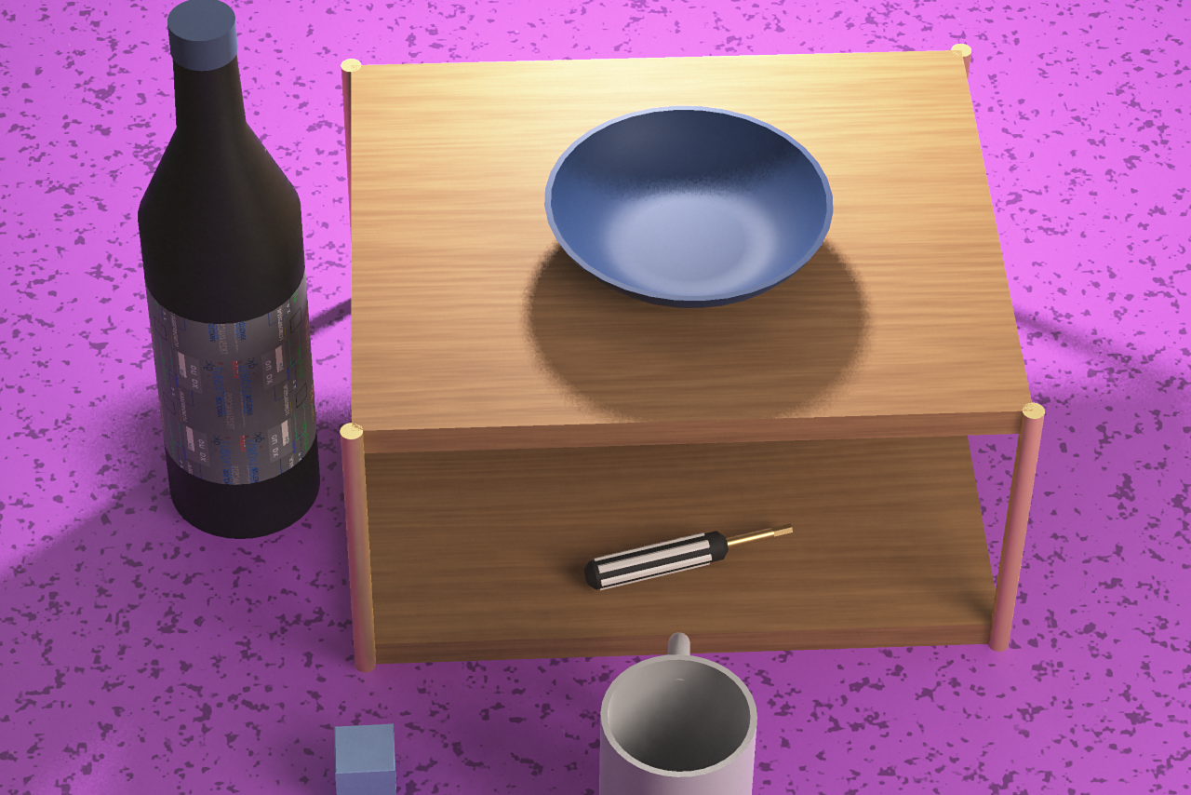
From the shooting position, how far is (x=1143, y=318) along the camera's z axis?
5.820 feet

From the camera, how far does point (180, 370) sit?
1.581 m

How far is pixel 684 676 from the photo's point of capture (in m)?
1.496

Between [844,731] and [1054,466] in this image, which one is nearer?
[844,731]

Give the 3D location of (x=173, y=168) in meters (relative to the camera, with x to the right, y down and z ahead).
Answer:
(-0.192, -0.104, 1.514)

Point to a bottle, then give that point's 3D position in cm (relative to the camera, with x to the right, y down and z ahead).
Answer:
(227, 300), at (-17.0, -4.5, 153.9)

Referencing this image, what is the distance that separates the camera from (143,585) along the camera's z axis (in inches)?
64.38

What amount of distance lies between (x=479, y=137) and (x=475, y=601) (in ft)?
0.742

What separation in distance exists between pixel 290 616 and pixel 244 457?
81 millimetres

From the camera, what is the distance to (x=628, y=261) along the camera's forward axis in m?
1.558

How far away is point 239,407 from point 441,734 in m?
0.184

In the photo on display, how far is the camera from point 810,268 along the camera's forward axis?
1.562 meters

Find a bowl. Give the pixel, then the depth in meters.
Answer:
[689,206], 1.585 meters

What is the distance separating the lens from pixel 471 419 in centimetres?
149.1

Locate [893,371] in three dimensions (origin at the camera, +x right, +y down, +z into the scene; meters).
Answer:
(0.136, -0.012, 1.515)

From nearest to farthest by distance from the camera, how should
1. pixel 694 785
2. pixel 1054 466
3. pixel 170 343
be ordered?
pixel 694 785 → pixel 170 343 → pixel 1054 466

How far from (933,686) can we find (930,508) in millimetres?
103

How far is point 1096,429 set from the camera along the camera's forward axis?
171.6 cm

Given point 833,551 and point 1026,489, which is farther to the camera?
point 833,551
